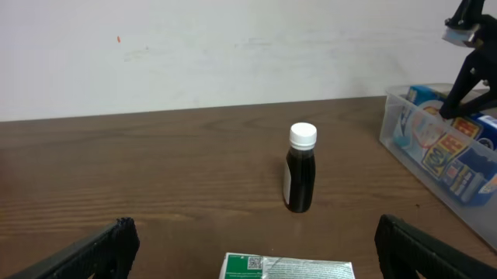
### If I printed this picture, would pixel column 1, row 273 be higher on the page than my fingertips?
No.

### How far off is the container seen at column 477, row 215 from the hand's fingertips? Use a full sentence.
From the fingertips, the distance to the container seen at column 477, row 215 comes to 32.0 centimetres.

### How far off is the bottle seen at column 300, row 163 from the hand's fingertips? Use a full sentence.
From the fingertips, the distance to the bottle seen at column 300, row 163 comes to 20.3 centimetres.

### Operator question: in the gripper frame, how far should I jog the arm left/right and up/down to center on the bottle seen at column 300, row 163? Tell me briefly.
Go 5.8 centimetres right and 8.0 centimetres down.

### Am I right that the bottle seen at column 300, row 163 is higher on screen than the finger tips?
Yes.

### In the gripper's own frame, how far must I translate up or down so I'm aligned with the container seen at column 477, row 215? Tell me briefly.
Go 12.8 centimetres down.

